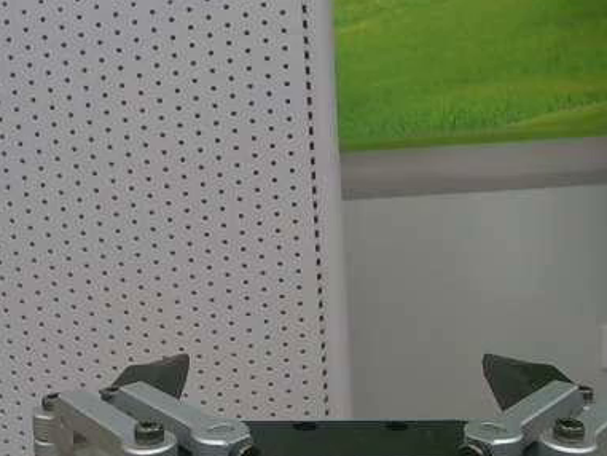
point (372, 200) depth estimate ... 111.4 cm
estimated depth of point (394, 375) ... 116.3 cm
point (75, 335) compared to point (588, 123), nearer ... point (75, 335)
